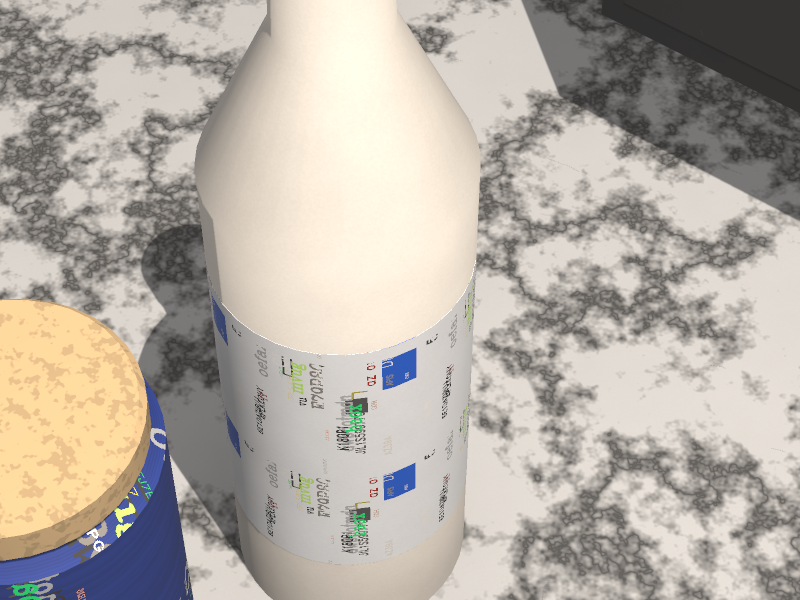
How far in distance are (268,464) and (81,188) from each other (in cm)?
21.9

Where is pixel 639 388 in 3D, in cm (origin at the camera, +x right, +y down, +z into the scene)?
(8.5, 3.2, 71.3)

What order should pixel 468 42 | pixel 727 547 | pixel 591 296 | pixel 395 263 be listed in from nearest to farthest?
pixel 395 263 < pixel 727 547 < pixel 591 296 < pixel 468 42

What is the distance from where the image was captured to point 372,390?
55.0cm

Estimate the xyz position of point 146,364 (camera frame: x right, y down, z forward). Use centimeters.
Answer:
(-9.1, 2.3, 71.9)

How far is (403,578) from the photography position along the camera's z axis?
638 millimetres

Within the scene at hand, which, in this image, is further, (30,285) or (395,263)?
(30,285)

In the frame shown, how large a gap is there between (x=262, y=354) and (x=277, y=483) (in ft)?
0.21

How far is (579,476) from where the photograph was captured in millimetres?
690

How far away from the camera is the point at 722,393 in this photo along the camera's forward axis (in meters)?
0.71

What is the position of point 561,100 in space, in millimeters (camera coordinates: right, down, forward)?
(65, -80, 799)

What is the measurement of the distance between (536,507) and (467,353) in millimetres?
120

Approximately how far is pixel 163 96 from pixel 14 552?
31.1 cm

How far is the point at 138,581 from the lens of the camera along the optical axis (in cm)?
56.7

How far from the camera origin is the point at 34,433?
539 mm

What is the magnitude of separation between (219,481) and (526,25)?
9.86 inches

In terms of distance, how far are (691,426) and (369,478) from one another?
162mm

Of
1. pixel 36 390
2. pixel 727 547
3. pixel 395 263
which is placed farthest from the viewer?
pixel 727 547

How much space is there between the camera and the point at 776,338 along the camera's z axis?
2.383 ft

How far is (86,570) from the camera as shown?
542mm

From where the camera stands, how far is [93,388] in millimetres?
548

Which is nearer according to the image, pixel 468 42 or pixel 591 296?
pixel 591 296

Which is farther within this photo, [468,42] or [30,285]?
[468,42]
